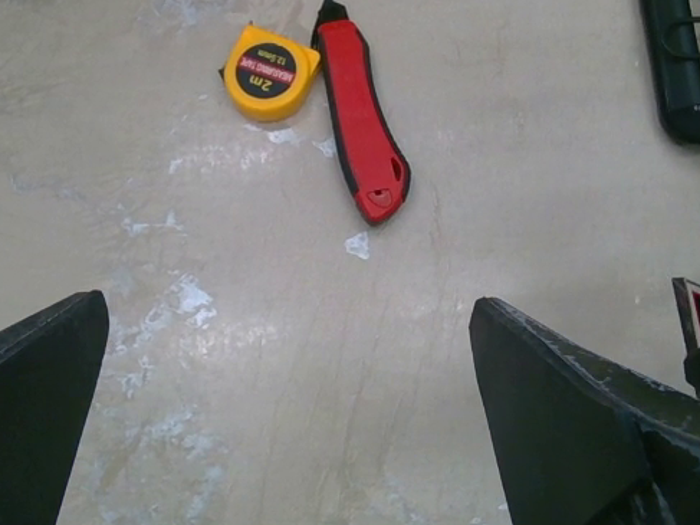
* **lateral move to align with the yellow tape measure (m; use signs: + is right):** -0.024
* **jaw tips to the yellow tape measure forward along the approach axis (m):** 0.256
